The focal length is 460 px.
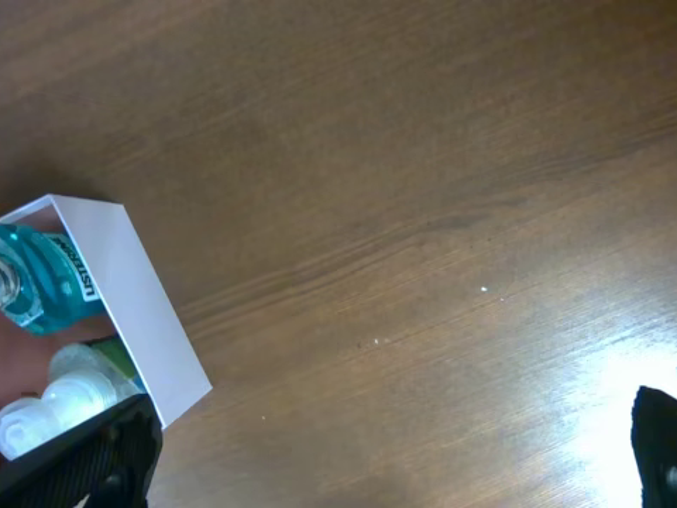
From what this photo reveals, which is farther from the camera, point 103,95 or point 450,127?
point 103,95

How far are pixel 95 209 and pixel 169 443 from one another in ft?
0.74

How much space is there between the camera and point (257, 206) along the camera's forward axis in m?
0.43

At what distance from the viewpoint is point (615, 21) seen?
38.8 centimetres

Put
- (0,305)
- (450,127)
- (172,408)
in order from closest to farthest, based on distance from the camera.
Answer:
(0,305)
(172,408)
(450,127)

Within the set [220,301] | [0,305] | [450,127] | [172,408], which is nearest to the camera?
[0,305]

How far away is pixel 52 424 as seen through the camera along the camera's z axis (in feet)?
1.01

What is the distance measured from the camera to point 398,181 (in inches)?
16.27

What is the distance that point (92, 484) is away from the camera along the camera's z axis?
0.08m

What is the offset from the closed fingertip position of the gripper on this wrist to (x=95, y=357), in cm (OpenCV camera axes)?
(-18.3, 4.0, 25.0)

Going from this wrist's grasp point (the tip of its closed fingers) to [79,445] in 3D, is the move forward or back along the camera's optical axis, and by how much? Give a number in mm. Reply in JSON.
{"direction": "back", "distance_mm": 18}

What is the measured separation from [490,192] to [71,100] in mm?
397

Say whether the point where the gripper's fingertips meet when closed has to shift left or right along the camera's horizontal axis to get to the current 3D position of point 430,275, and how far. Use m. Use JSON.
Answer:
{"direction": "right", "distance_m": 0.077}

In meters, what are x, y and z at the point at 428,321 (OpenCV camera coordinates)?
(0.083, 0.061, 0.414)

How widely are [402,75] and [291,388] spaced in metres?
0.30

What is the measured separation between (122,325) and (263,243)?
0.439ft

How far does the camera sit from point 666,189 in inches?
15.21

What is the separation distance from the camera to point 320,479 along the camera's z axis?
1.409 feet

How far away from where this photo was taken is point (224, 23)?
0.43m

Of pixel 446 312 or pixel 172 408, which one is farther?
pixel 446 312

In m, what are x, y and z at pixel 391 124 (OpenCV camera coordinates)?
(0.049, -0.117, 0.413)

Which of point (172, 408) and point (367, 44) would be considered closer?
point (172, 408)

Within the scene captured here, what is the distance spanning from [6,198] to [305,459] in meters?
0.37

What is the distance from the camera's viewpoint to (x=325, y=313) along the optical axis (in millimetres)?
424

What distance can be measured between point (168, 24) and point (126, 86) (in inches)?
2.73

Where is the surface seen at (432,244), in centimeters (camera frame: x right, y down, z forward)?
(8.6, -0.8, 41.1)

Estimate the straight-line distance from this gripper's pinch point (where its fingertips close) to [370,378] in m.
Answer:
0.34
